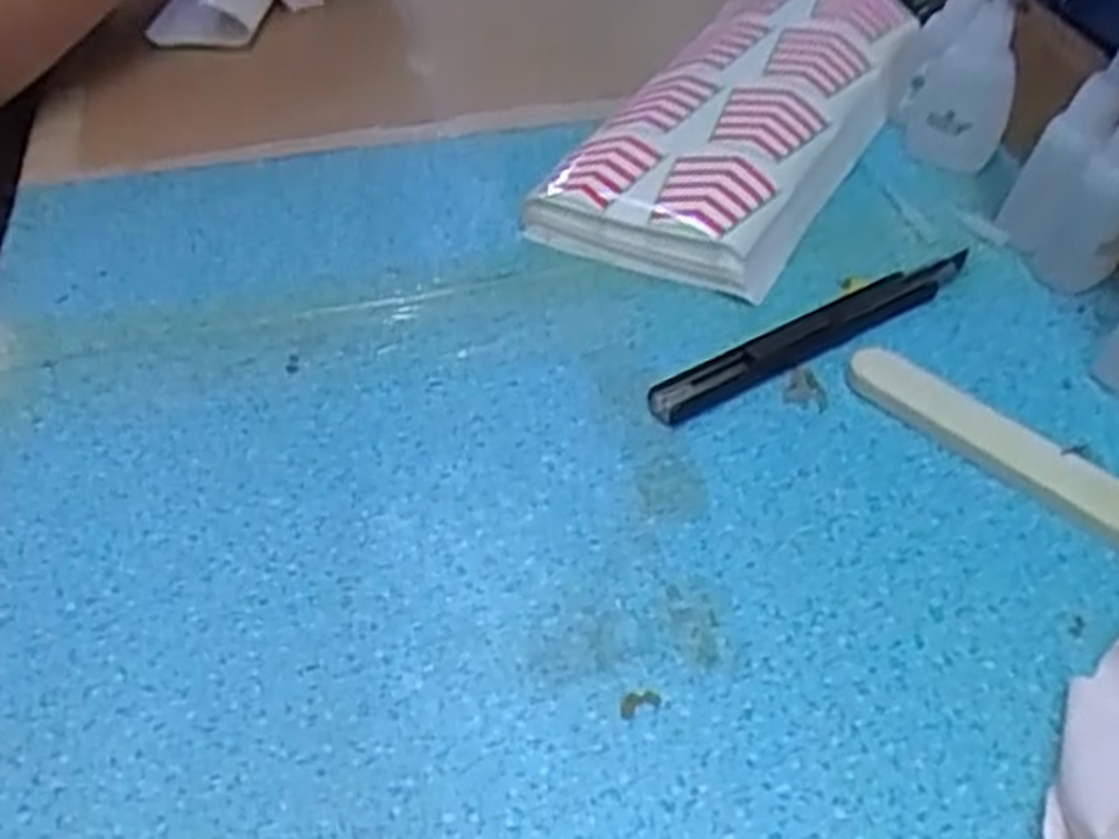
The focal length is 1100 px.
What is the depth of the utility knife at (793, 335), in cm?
39.4
